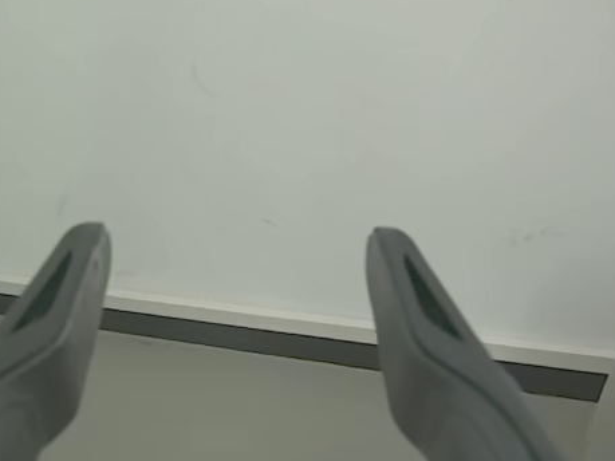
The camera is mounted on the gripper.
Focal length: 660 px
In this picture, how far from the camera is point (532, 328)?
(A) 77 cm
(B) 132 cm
A
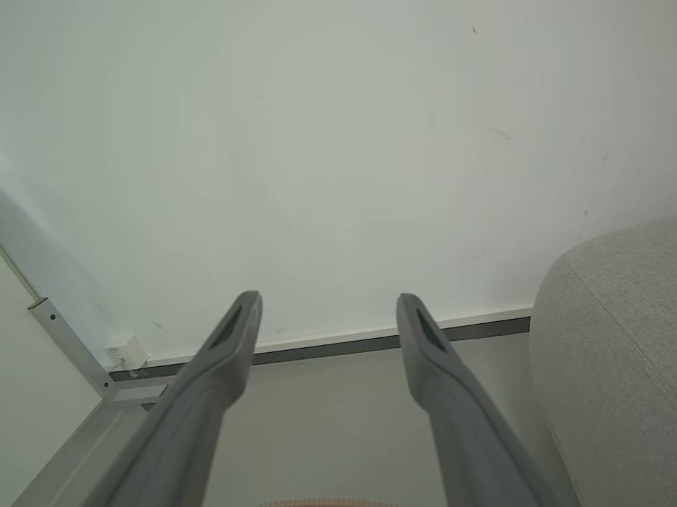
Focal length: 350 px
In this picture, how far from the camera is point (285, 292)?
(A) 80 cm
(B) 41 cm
A
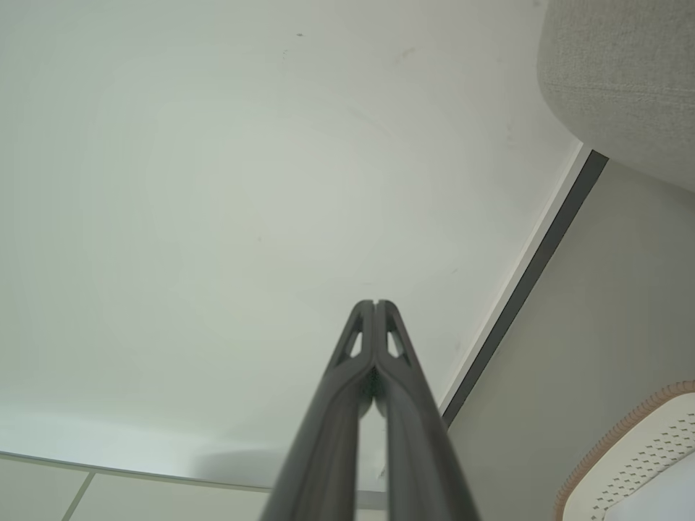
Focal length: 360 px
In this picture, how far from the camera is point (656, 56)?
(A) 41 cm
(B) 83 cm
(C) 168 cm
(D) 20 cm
D
